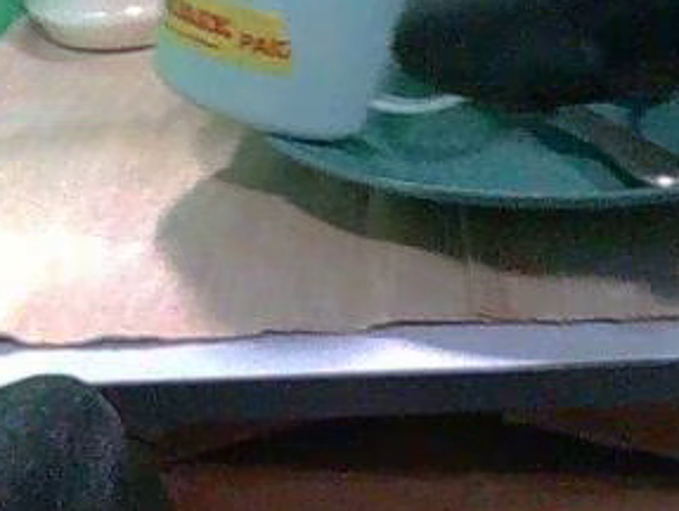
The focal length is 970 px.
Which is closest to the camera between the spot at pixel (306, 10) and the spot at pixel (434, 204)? the spot at pixel (306, 10)
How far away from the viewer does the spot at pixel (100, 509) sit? 9.2 centimetres
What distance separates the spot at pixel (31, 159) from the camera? 37.1 centimetres
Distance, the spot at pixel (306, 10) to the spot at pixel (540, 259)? 9.7 centimetres
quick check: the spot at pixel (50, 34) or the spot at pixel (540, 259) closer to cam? the spot at pixel (540, 259)
